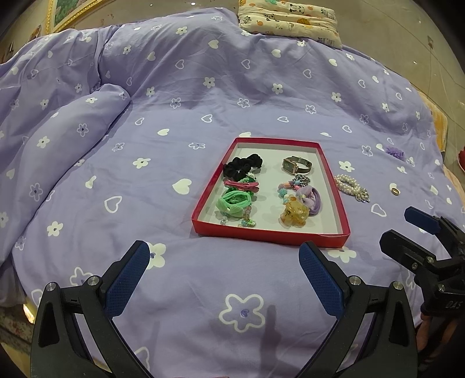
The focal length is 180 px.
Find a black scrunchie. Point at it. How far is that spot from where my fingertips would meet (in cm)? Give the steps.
Where the fingertips would meet: pixel (224, 238), depth ≈ 13.1 cm
Black scrunchie: pixel (238, 168), depth ≈ 35.3 cm
Forward = object depth - fingertip depth = 35.3 - 13.1 = 22.2 cm
Right of the fingertips ≈ 2.8 cm
Down from the fingertips ≈ -7.9 cm
Distance = √(forward² + right² + down²) = √(22.2² + 2.8² + (-7.9)²) = 23.7 cm
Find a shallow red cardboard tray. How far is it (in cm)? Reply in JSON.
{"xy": [327, 240], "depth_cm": 18.8}
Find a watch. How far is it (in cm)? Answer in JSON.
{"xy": [289, 163], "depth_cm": 33.9}
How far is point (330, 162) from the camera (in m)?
0.370
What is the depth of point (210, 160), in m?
0.393
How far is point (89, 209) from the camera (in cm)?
27.4
